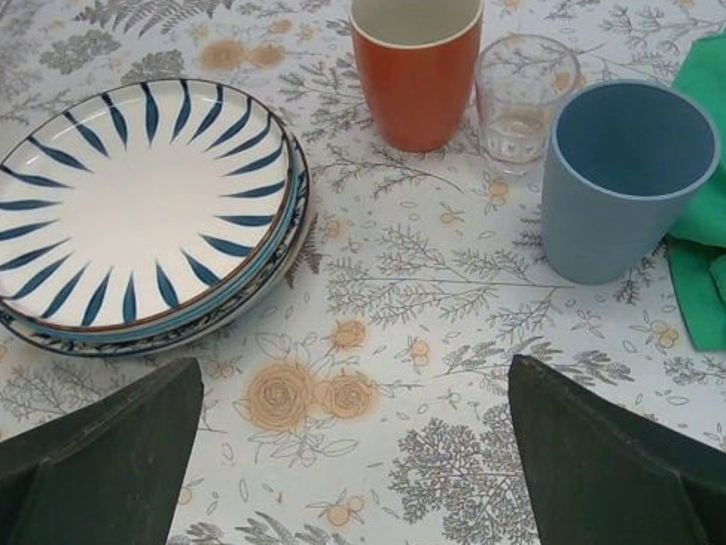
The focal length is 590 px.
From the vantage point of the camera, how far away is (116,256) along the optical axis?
1.139 feet

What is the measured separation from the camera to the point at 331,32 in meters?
0.507

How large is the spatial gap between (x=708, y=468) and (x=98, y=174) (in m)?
0.392

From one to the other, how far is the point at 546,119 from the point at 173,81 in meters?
0.255

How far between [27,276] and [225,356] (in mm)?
125

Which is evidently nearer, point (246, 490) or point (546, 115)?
point (246, 490)

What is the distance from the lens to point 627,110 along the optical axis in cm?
31.3

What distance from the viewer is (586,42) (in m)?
0.469

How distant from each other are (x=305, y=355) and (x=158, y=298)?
0.093m

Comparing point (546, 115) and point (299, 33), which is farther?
point (299, 33)

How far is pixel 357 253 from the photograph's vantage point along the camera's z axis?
0.392 metres

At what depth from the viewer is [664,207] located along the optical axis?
27.1 cm

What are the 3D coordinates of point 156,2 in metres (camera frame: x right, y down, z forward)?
(-0.194, -0.254, 0.556)

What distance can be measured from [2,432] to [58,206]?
0.146 m

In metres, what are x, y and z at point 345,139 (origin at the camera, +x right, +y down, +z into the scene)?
(-0.013, -0.100, 0.443)

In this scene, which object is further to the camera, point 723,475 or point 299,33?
point 299,33

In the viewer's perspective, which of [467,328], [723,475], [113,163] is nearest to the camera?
[723,475]

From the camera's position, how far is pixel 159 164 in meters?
0.388

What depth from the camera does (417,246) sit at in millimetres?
390

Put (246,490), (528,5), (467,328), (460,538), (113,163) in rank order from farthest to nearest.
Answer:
(528,5), (113,163), (467,328), (246,490), (460,538)

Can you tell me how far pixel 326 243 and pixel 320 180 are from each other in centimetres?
5.4

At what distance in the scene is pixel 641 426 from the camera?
3.76 inches

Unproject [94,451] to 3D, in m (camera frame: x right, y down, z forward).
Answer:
(-0.042, 0.028, 0.089)
